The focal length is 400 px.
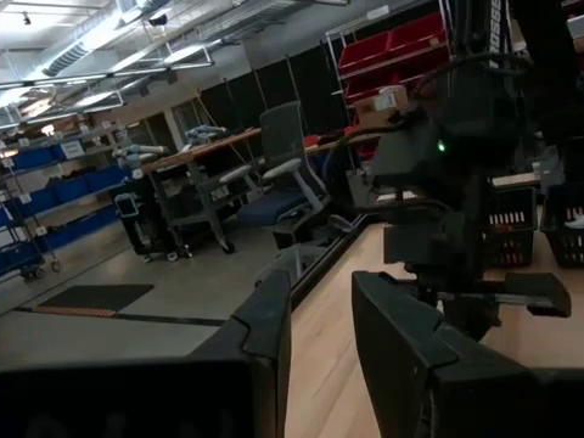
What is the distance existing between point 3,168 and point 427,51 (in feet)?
15.596

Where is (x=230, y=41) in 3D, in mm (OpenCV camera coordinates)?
(-750, -2163, 4842)

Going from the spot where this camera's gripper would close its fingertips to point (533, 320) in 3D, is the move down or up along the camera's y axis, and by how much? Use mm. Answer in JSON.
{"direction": "down", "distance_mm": 77}

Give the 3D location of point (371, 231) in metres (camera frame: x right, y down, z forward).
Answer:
(0.147, 0.024, 0.724)

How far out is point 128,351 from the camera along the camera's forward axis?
2.444m

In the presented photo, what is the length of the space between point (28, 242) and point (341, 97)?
3926mm

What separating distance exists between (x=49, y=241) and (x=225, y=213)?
2394mm

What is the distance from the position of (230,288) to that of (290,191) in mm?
877

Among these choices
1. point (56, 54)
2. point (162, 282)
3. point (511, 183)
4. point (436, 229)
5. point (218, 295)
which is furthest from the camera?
point (56, 54)

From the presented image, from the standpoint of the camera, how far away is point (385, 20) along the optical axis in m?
3.538

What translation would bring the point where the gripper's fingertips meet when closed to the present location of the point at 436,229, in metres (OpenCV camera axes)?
(0.096, -0.012, 0.187)

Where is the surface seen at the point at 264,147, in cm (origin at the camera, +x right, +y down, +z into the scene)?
(-18.4, -48.0, 267.9)

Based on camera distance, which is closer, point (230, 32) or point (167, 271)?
point (167, 271)

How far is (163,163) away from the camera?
3.493m

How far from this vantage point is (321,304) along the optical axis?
525 mm

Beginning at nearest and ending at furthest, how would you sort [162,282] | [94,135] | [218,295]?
1. [218,295]
2. [162,282]
3. [94,135]

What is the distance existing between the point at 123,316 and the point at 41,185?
9.032ft

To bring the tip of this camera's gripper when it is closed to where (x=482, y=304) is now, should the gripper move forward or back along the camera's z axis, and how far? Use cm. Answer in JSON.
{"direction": "forward", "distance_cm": 19.2}

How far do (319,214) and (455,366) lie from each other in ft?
8.173

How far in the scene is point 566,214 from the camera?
514mm

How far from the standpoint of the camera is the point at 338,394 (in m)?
0.356

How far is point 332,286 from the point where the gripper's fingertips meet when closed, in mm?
466

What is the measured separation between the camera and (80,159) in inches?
200.75

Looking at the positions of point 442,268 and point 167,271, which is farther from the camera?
point 167,271

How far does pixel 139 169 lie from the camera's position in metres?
3.620

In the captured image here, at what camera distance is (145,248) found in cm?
417.8

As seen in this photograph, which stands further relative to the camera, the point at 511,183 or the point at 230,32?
the point at 230,32
